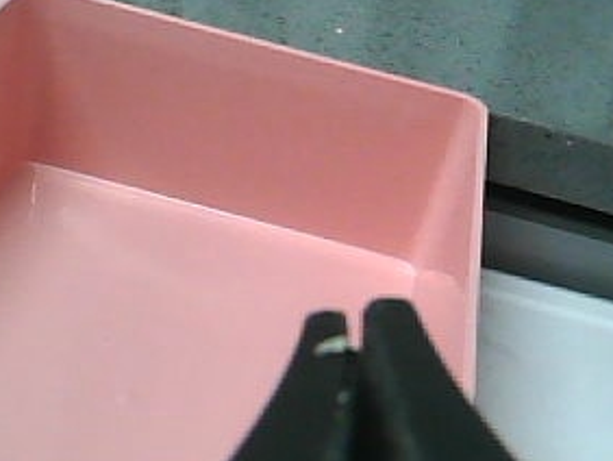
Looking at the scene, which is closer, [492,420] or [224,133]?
[492,420]

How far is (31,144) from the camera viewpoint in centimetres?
56.6

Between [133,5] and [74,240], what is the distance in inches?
4.98

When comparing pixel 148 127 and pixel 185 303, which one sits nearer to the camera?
pixel 185 303

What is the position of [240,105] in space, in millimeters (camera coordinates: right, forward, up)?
(-33, 532, 62)

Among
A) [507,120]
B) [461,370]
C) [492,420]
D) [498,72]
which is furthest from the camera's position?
[498,72]

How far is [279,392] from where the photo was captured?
97 mm

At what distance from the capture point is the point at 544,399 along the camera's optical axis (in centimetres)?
50.6

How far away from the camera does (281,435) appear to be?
8.9cm

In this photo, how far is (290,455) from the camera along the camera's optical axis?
0.09m

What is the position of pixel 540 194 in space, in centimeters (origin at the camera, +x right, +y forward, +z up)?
(12.3, 55.7, 1.9)

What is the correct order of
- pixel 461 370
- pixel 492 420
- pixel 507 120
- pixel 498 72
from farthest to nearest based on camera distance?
pixel 498 72 → pixel 507 120 → pixel 492 420 → pixel 461 370

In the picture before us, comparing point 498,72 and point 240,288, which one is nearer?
point 240,288

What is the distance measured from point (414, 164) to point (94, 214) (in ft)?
0.54

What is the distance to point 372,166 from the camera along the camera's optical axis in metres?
0.54

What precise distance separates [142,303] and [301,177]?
10.6 cm

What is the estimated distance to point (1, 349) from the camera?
18.05 inches

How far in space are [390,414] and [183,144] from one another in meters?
0.47

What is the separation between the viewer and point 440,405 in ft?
0.30

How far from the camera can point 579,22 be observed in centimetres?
66.6

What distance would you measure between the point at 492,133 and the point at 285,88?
10.7 centimetres

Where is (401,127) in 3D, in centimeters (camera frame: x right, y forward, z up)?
(4.7, 52.2, 5.1)

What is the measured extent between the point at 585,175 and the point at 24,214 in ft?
0.92
